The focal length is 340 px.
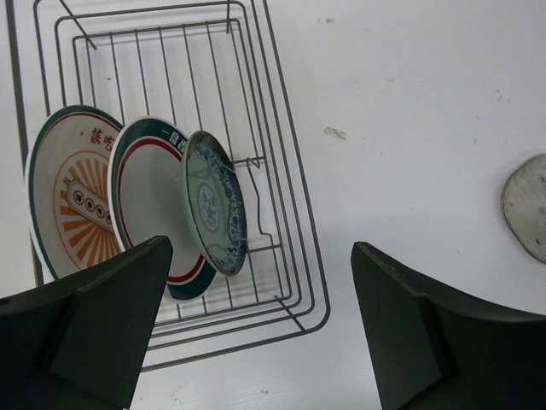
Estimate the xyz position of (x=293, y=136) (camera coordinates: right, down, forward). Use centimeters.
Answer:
(2.7, -9.5, 44.7)

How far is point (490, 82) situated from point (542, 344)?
1.844ft

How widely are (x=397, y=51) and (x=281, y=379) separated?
47.1 centimetres

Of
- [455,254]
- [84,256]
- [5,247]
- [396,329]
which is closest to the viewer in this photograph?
[396,329]

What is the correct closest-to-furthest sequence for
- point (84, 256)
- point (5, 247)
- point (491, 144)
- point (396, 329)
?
1. point (396, 329)
2. point (84, 256)
3. point (5, 247)
4. point (491, 144)

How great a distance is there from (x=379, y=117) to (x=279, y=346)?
330 mm

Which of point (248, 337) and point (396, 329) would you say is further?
point (248, 337)

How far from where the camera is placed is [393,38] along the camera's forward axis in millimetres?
483

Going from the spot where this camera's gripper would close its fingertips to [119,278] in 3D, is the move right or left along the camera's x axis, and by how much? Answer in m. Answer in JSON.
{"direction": "left", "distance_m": 0.041}

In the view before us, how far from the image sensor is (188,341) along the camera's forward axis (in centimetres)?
39.7

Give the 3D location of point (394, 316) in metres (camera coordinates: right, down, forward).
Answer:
(0.035, 0.031, 0.096)

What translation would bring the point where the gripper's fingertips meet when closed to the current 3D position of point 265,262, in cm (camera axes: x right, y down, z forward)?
(-0.3, 5.2, 27.0)

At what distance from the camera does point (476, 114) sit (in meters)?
0.479

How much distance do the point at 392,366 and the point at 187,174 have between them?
0.230 meters

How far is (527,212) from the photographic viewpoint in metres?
0.463

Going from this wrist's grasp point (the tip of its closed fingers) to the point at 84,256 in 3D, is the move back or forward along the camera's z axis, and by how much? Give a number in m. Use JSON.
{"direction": "forward", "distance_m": 0.120}

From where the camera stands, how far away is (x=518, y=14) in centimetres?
51.0

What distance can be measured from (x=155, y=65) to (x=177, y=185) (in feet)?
0.643

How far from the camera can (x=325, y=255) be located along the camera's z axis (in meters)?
0.429

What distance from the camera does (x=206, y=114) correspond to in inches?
17.19

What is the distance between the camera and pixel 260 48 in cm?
46.0

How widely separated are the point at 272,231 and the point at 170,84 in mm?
234

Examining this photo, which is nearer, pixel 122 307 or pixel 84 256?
pixel 122 307

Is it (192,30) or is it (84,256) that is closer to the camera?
(84,256)

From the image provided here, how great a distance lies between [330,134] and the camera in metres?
0.453

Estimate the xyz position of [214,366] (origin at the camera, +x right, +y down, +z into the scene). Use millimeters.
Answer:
(-69, 189, 397)

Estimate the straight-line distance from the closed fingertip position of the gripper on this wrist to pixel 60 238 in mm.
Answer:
182
